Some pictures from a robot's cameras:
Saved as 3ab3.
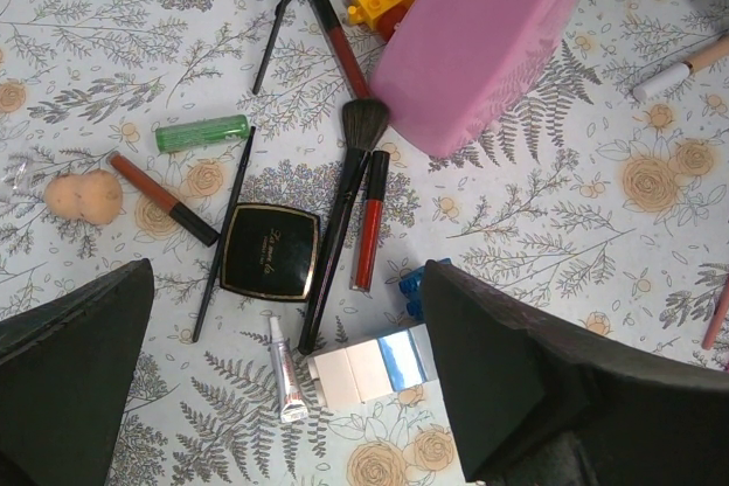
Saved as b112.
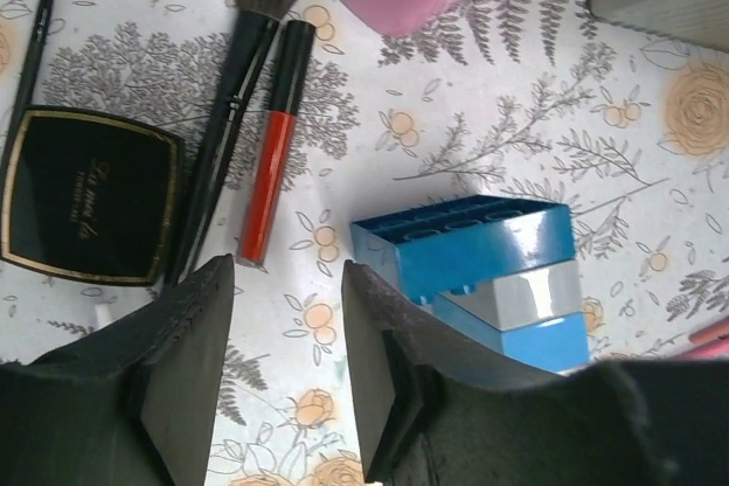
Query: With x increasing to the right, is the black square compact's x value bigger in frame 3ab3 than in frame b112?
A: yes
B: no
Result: A
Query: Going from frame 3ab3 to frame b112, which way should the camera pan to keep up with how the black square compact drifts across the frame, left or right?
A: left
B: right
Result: A
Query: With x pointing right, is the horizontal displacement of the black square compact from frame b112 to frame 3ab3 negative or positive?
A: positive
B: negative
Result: A
